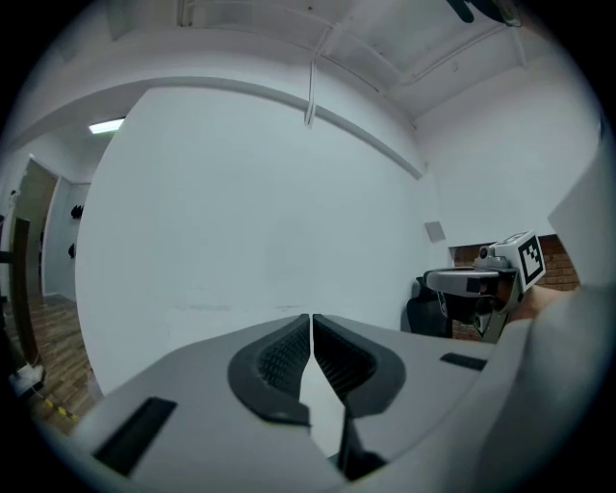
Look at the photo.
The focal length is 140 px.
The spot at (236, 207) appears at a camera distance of 50.0 cm.
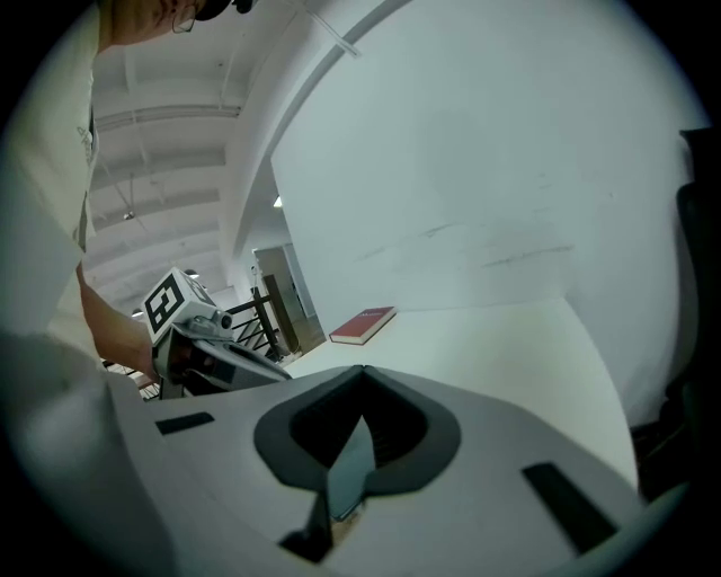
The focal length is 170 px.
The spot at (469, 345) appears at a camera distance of 34.8 cm.
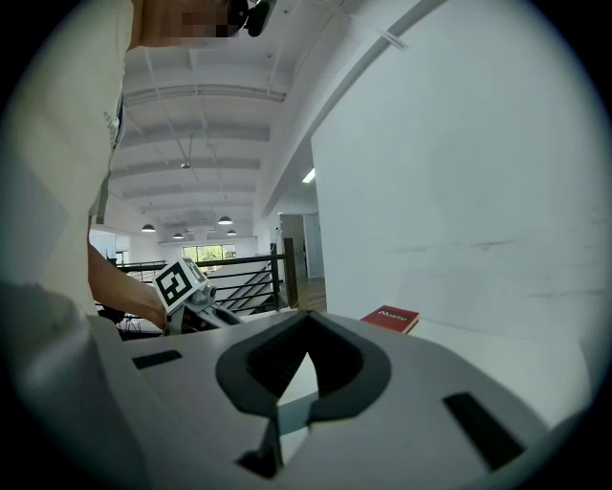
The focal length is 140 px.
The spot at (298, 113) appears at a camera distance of 125.8 cm.
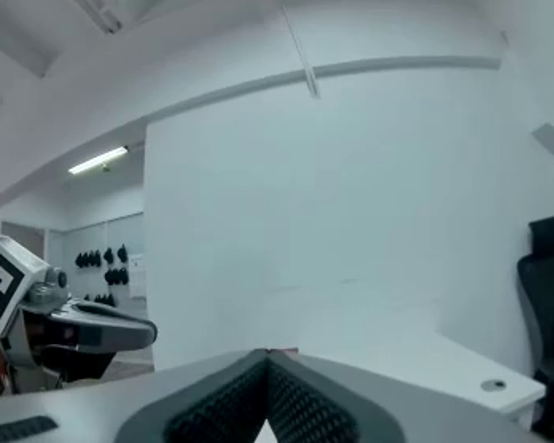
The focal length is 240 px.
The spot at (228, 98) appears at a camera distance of 127.5 cm.
